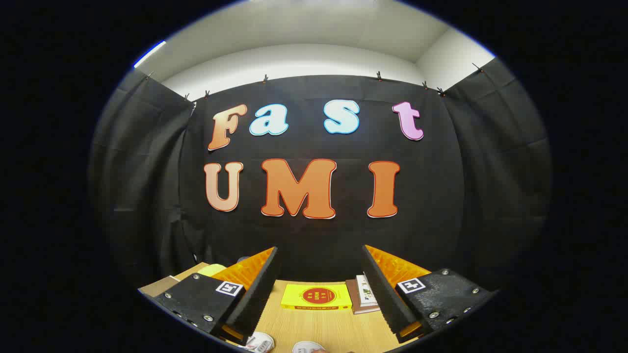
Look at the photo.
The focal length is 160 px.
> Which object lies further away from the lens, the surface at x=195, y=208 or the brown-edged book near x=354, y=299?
Comparing how far the surface at x=195, y=208 and the brown-edged book near x=354, y=299 are from the camera, the farther is the surface at x=195, y=208.
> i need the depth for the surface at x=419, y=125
The z-distance from the camera to the surface at x=419, y=125 is 0.754 m.
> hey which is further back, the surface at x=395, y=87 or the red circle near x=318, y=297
Measured from the camera, the farther of the surface at x=395, y=87 and the red circle near x=318, y=297 is the surface at x=395, y=87.
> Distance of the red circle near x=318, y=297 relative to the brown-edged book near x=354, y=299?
The real-world distance between the brown-edged book near x=354, y=299 and the red circle near x=318, y=297 is approximately 0.139 m.
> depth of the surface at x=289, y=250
The depth of the surface at x=289, y=250 is 0.745 m.
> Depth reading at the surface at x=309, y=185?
The camera depth at the surface at x=309, y=185 is 0.761 m.
